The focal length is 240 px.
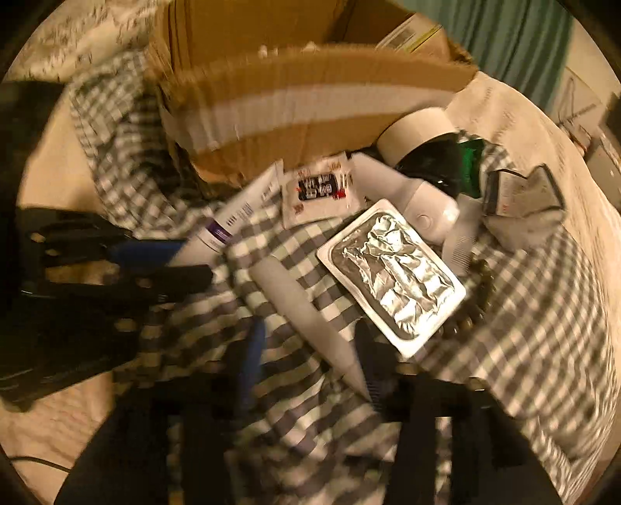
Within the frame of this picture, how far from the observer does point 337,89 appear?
4.61 inches

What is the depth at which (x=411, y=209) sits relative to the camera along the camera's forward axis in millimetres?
160

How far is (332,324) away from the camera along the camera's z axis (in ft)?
0.48

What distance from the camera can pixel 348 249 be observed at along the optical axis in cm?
16.3

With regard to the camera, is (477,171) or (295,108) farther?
(477,171)

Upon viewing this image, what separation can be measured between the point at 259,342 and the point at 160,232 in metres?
0.13

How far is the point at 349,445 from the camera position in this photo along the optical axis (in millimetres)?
115

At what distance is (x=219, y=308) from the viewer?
6.17 inches

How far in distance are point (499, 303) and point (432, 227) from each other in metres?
0.08

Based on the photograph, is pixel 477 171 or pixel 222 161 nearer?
pixel 222 161

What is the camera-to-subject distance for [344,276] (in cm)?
15.9

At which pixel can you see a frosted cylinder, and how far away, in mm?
(306,310), 148 mm

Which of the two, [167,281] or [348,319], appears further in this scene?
[348,319]

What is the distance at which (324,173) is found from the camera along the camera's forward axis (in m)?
0.19

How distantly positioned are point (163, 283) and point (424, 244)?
0.16 metres

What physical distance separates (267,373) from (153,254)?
0.332ft

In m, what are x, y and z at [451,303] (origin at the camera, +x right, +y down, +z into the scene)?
(0.097, 0.030, 0.142)

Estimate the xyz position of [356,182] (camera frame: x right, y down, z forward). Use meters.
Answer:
(0.037, -0.062, 0.182)

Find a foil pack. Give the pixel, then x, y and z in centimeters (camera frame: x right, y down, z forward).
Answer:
(392, 272), at (5.5, 0.8, 15.2)
